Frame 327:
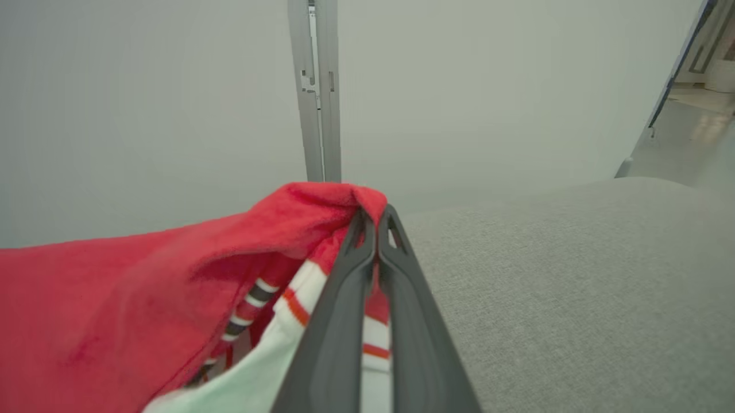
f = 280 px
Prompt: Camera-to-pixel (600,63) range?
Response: 653 mm

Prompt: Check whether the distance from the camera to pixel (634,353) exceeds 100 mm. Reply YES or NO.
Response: YES

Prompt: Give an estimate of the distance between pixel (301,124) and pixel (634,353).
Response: 530 mm

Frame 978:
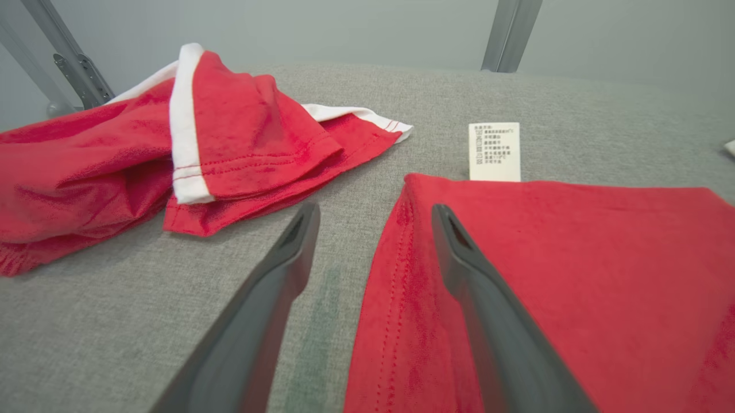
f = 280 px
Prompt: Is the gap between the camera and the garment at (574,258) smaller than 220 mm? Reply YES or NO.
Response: YES

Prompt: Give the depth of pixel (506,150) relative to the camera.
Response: 147 mm

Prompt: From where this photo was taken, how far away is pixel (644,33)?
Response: 469 mm

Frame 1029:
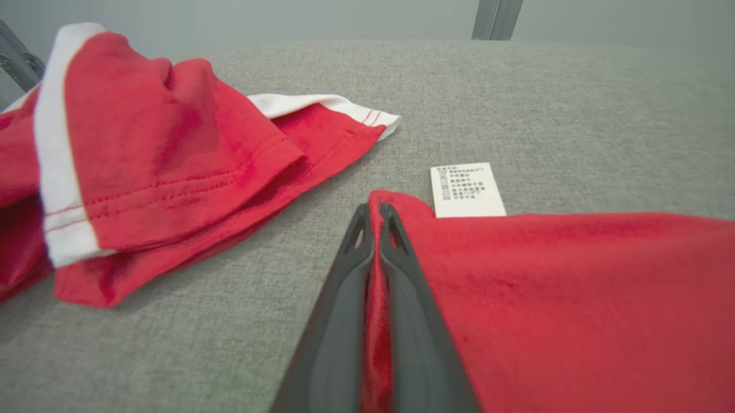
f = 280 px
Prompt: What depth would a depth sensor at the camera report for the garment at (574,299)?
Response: 89 mm

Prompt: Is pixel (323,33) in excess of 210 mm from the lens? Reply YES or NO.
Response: YES

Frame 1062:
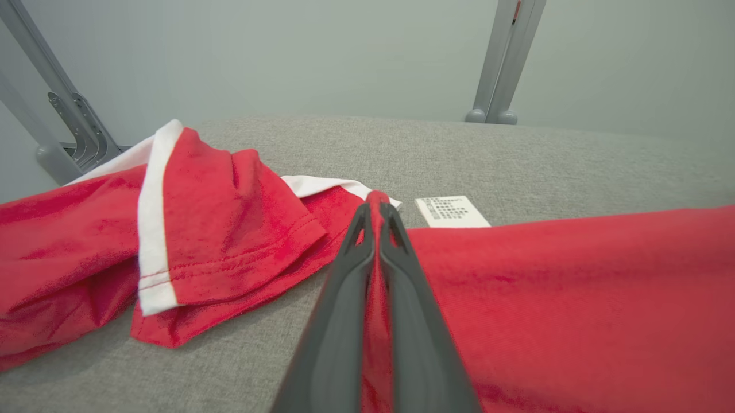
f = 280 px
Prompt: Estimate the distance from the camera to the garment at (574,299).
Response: 131 mm

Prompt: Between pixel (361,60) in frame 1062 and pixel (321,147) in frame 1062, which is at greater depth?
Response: Pixel (361,60) in frame 1062

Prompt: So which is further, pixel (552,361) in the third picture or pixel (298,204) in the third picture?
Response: Pixel (298,204) in the third picture

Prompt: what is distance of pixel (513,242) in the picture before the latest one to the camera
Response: 101 mm

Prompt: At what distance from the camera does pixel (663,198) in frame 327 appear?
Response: 419 mm

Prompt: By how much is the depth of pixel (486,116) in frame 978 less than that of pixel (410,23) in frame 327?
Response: 280 mm

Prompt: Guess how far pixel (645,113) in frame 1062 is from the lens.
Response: 524 mm

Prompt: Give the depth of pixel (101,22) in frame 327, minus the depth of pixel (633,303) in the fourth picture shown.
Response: 248 mm

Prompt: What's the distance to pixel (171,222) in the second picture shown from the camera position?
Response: 139 mm

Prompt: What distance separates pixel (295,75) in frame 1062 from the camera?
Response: 580 mm

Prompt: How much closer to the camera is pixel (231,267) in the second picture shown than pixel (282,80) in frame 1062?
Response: 457 mm

